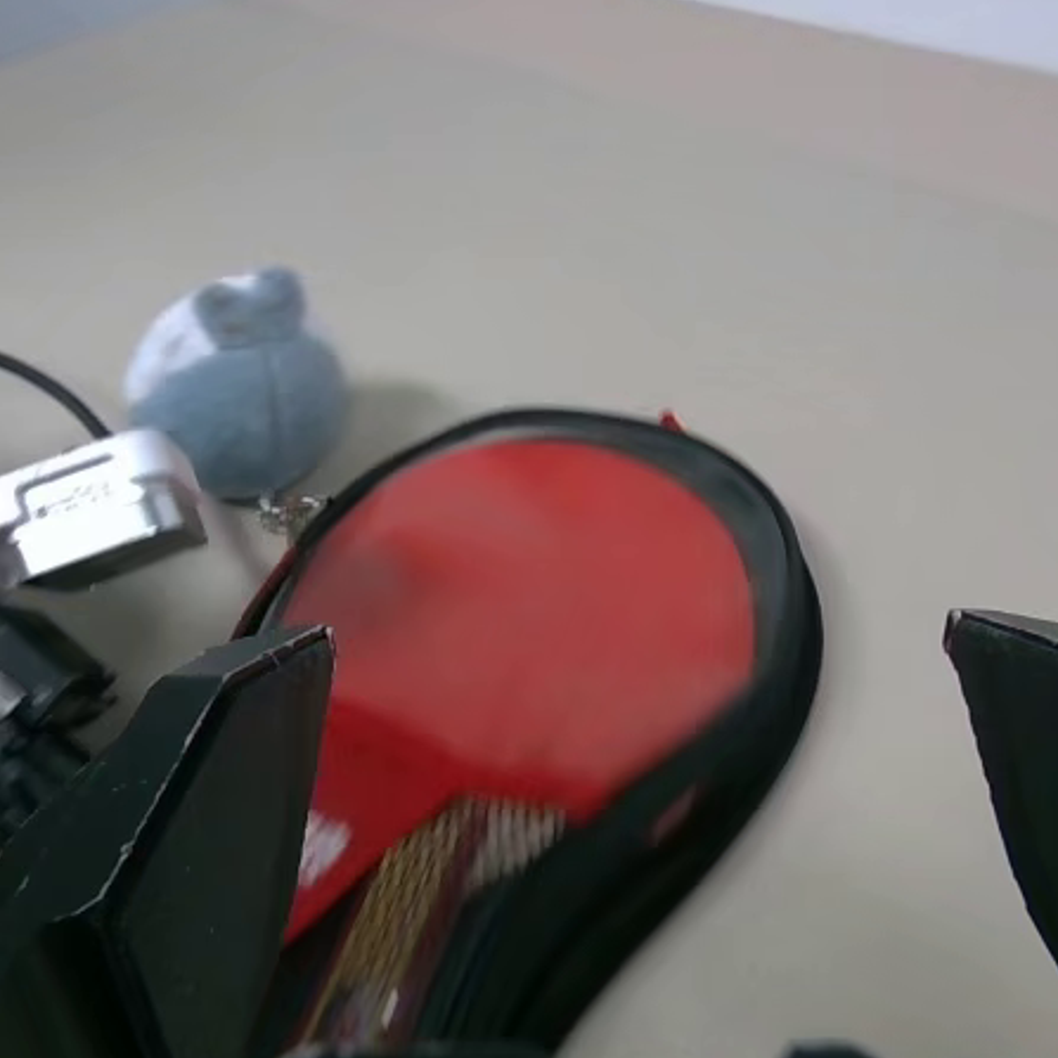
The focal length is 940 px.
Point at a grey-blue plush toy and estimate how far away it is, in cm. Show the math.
Location: (230, 372)
Edges: (189, 297), (283, 491)
Apparent size = √((283 − 189)² + (491 − 297)²) = 216 px
Real size ≈ 7.7 cm
Depth = focal length × real size / apparent size = 940 × 7.7 / 216 = 33.5 cm
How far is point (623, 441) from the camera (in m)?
0.357
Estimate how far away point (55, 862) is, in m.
0.060
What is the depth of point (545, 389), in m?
0.398
